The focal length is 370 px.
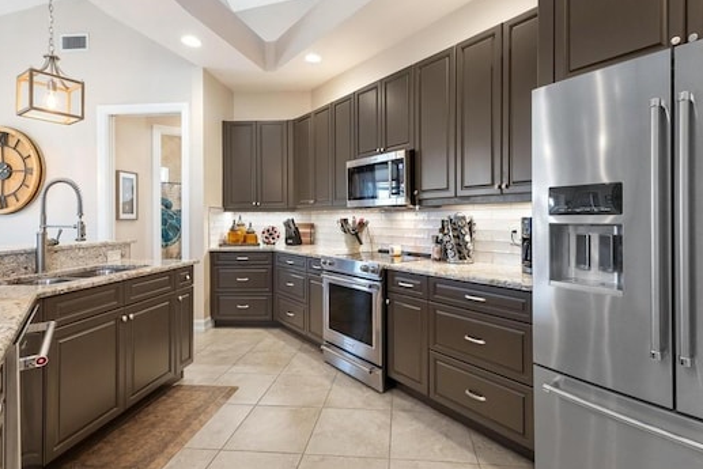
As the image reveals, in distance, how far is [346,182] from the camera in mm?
3802

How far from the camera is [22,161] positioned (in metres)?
4.78

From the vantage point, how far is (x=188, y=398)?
9.26ft

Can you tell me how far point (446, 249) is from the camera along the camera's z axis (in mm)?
2855

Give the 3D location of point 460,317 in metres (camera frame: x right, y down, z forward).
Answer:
(0.66, 0.49, 2.22)

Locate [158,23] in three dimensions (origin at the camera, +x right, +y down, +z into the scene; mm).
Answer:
(-1703, -1884, 3362)

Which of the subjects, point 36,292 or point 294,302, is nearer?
point 36,292

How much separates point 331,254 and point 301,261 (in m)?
0.60

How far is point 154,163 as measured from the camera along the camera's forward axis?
5911 mm

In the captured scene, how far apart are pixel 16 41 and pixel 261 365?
5.12 meters

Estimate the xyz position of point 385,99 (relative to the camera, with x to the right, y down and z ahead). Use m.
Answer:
(0.31, -1.20, 3.24)

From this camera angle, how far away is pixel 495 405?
2.02 meters

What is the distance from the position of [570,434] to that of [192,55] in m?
4.51

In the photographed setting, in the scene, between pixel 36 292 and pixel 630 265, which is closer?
pixel 630 265

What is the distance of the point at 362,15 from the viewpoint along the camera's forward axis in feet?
9.86

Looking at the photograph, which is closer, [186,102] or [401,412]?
[401,412]

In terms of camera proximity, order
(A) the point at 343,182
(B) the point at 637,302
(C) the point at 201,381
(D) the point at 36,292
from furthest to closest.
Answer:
(A) the point at 343,182 > (C) the point at 201,381 > (D) the point at 36,292 > (B) the point at 637,302

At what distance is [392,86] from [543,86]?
1762 millimetres

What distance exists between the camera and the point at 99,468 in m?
2.07

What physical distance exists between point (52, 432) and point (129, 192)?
4316mm

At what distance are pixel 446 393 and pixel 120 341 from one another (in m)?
2.02

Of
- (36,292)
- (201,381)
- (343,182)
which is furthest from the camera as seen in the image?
(343,182)

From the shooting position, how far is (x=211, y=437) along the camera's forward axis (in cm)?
232
